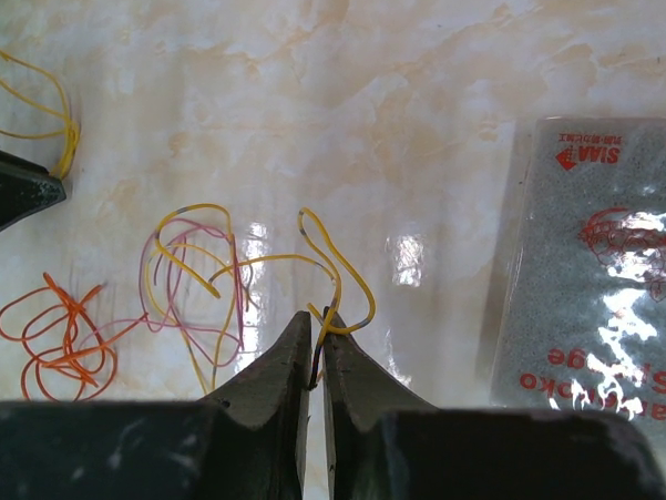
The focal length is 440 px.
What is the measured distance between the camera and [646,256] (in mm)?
146

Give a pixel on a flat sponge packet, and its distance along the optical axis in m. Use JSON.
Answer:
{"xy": [604, 266], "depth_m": 0.151}

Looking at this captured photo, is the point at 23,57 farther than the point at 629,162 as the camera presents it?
Yes

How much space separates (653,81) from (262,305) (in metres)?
0.197

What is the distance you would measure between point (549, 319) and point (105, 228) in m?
0.247

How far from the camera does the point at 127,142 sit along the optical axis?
0.852 ft

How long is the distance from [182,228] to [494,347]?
17.5 centimetres

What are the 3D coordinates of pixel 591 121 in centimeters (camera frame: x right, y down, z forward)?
(9.1, -4.5, 15.4)

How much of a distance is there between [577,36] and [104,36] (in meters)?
0.261

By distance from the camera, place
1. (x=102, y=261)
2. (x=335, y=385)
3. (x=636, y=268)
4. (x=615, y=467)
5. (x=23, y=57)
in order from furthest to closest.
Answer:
(x=23, y=57), (x=102, y=261), (x=636, y=268), (x=335, y=385), (x=615, y=467)

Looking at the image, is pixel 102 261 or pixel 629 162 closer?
pixel 629 162

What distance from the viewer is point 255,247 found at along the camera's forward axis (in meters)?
0.230

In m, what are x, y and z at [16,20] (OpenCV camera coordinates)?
(-0.216, -0.156, 0.294)

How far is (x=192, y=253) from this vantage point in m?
0.243

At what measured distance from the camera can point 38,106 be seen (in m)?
0.286

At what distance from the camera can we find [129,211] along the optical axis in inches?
10.20

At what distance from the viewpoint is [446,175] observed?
0.197 meters

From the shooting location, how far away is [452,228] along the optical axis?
0.196m

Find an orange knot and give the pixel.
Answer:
(62,345)
